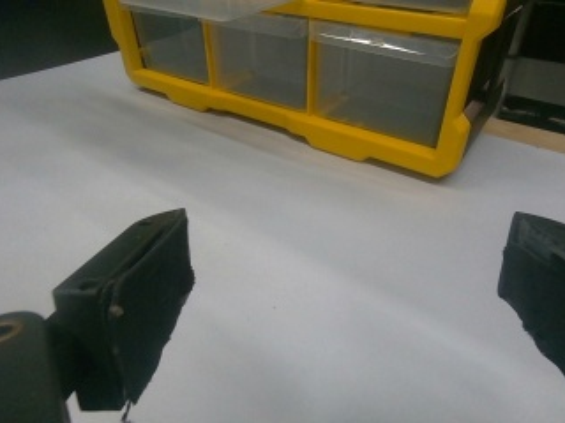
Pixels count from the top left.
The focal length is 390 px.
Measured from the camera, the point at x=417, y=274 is 0.22m away.
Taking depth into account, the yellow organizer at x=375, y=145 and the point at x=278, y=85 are 0.11m apart.
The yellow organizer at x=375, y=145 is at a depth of 0.31m.
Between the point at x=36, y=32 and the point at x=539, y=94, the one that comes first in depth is the point at x=36, y=32.
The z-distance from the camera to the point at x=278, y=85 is 0.35m.
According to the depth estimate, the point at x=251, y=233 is 0.26m from the camera.
